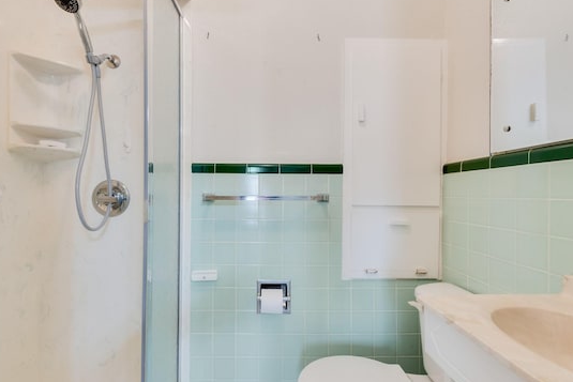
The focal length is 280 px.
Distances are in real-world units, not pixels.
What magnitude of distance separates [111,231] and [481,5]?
190 centimetres

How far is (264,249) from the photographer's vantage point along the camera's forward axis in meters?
1.34

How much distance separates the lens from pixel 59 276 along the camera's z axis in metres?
1.26

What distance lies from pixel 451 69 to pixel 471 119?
12.5 inches

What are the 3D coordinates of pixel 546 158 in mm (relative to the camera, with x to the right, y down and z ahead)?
(797, -98, 884)

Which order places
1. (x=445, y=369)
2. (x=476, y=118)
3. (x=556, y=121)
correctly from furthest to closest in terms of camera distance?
1. (x=476, y=118)
2. (x=556, y=121)
3. (x=445, y=369)

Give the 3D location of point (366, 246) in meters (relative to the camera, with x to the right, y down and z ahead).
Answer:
(0.39, 0.27, 1.37)

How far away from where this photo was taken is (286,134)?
1.37m

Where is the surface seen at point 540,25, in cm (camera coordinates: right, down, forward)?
(82, -54, 94)

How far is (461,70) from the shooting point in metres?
1.32

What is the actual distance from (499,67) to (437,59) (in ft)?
1.20

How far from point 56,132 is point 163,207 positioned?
0.61 m

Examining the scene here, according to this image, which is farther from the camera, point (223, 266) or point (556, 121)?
point (223, 266)

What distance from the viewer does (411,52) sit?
1.39 meters

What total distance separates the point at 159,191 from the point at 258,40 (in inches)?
34.7

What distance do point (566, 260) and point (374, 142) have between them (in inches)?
31.2

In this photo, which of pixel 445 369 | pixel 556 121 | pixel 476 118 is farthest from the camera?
pixel 476 118

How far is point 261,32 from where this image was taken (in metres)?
1.36

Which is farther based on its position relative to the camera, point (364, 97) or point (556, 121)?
point (364, 97)

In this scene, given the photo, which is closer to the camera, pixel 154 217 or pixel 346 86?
pixel 154 217

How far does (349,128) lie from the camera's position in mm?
1372

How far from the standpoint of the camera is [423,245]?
1.38 meters

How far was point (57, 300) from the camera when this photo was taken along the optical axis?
125 cm
